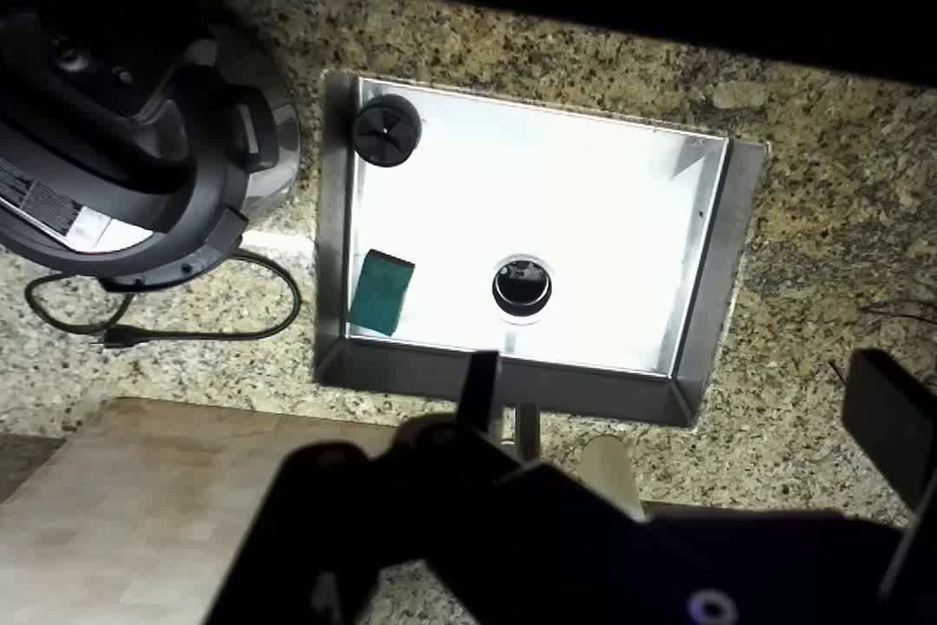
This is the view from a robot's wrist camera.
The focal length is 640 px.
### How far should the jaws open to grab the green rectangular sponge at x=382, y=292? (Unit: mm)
70 mm.

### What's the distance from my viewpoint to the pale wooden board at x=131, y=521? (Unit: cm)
65.9 cm.

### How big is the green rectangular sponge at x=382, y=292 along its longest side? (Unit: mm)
120 mm.

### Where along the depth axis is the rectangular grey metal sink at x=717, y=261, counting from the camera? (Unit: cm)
87.9 cm.

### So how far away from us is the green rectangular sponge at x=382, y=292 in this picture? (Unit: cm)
94.6 cm.

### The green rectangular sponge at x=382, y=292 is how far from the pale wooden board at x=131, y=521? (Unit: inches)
16.5 in.

